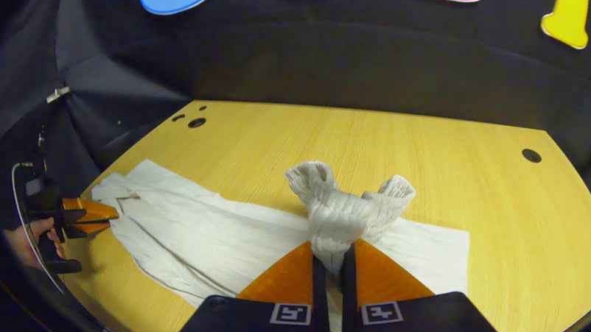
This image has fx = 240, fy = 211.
The distance between the camera and the spot at pixel (355, 10) comes out to 0.322 metres.
The distance between the camera and the spot at pixel (438, 121) comes out to 0.440 metres.
The distance between the camera and the desk at (448, 163) comes out to 0.324 metres.
The distance between the camera and the spot at pixel (329, 54) comes out to 0.410 metres.
